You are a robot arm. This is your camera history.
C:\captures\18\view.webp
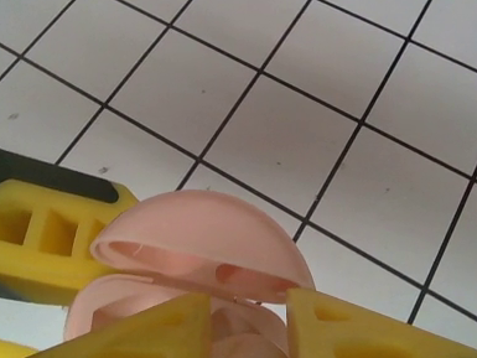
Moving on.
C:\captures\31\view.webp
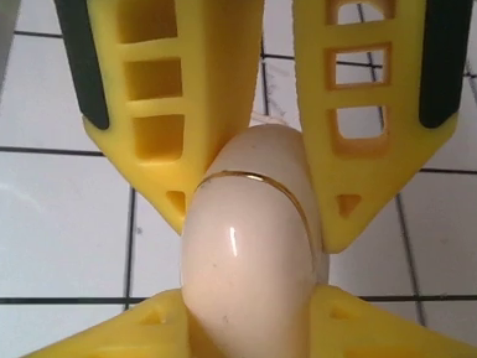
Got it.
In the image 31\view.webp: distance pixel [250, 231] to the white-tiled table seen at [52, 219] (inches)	10.7
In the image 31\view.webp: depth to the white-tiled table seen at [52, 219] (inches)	12.6
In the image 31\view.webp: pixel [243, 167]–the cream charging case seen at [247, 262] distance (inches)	0.6
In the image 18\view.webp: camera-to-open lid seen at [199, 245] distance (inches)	3.4
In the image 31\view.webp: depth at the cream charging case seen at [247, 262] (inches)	3.1
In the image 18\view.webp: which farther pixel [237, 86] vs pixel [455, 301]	pixel [237, 86]
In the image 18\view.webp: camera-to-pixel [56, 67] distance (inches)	17.3
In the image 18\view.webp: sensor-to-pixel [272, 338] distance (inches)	3.6
